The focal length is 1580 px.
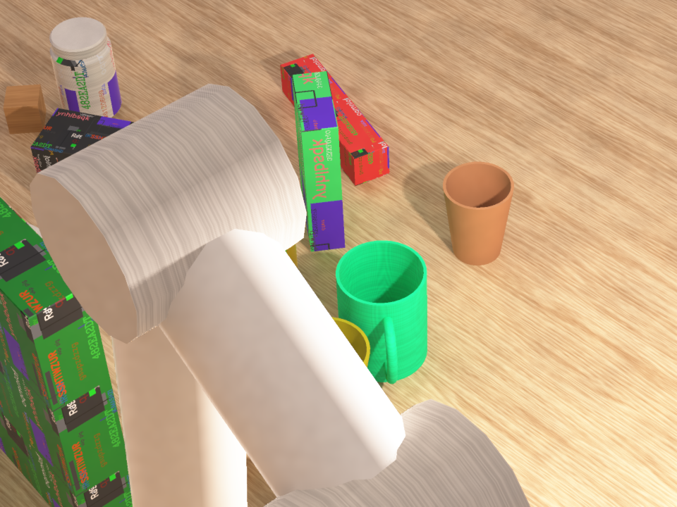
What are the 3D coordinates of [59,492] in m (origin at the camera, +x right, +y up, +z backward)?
(-0.239, -0.205, -1.356)

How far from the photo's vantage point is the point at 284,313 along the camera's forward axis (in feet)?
2.580

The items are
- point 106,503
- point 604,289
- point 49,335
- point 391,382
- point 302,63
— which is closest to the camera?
point 49,335

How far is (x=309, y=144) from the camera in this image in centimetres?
152.5

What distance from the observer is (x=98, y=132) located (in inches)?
65.28

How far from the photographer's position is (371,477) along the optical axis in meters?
0.773

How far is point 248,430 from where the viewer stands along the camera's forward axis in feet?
2.589

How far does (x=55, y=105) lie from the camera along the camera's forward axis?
1.816 meters

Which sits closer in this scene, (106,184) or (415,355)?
(106,184)

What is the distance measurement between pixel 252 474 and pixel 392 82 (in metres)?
0.574

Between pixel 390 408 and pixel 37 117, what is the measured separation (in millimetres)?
1057

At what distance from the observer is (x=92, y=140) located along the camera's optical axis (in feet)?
5.413

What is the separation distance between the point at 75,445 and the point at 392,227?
1.614 feet

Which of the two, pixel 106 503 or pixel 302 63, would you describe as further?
pixel 302 63

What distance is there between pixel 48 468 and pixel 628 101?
79.8 cm

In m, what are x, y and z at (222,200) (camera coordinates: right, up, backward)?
(-0.058, 0.026, -0.786)

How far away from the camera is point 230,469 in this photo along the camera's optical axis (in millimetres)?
977
